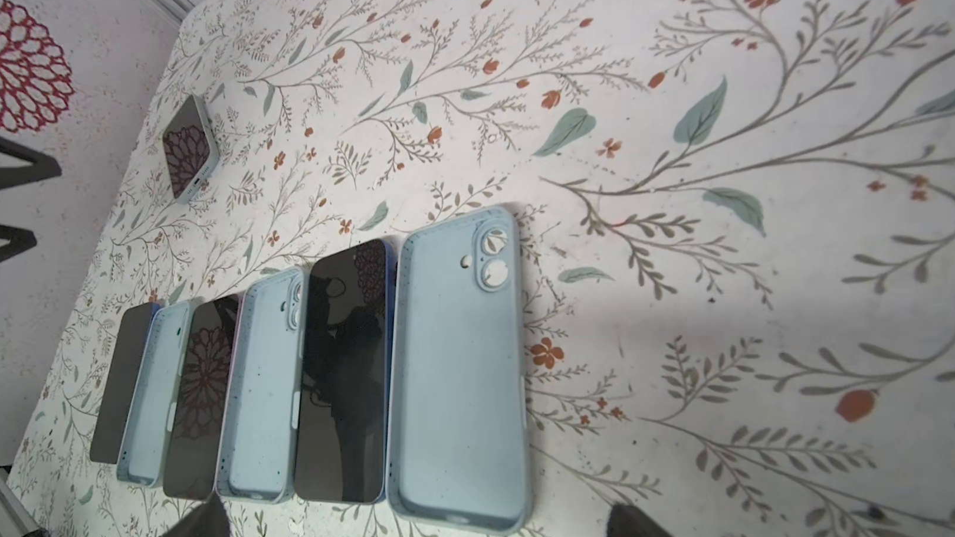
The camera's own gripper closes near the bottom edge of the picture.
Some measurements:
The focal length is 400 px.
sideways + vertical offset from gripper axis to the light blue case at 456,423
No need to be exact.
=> It's 1 in right and 2 in down in the gripper's frame.
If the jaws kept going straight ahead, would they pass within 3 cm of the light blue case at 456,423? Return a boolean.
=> False
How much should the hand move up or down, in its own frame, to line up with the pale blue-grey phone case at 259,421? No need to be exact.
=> Move 4 in down.
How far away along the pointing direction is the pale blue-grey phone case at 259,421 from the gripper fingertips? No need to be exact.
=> Close to 6 in.
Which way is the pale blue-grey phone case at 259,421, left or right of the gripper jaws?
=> Left!
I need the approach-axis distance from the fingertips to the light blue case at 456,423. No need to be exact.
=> Something like 4 in.
